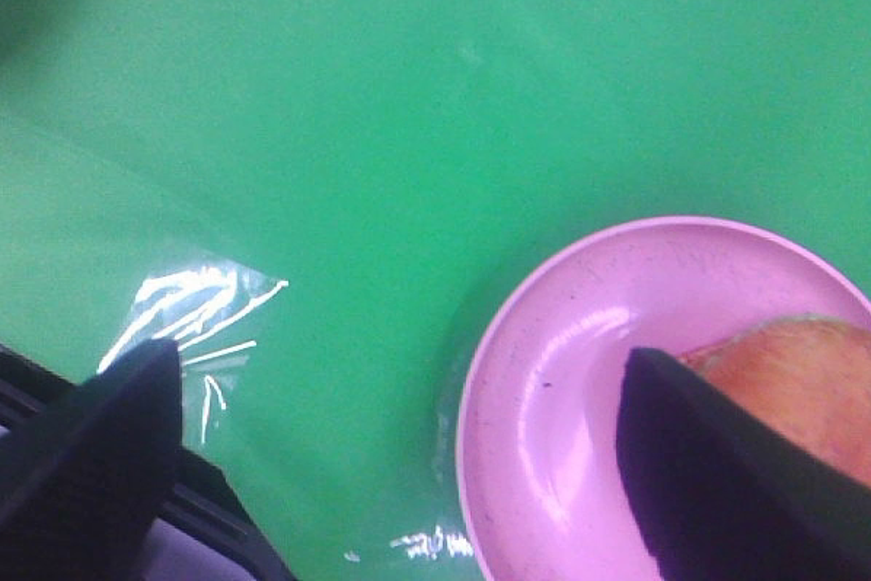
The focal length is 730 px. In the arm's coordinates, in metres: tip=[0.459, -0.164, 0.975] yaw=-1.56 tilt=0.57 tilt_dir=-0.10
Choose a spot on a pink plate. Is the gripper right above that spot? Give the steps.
Pink plate: at (672, 283)
Going straight down, the gripper lands at: (365, 367)
Offset right in the image ~ 0.143 m
Offset up in the image ~ 0.039 m
Image right, in the arm's axes = (cos(yaw), sin(yaw)) = (cos(-1.56), sin(-1.56)) = (0.011, -1.000)
Image up, in the arm's axes = (-sin(yaw), cos(yaw)) = (1.000, 0.011)
Move = offset right * image right + offset up * image up = 0.143 * (0.011, -1.000) + 0.039 * (1.000, 0.011) = (0.041, -0.143) m
New position = tip + move = (0.459, -0.164) + (0.041, -0.143) = (0.500, -0.307) m
Length of the move = sqrt(0.041**2 + (-0.143)**2) = 0.149 m
Lined up (within 0.02 m)? 0.149 >= 0.02, so no
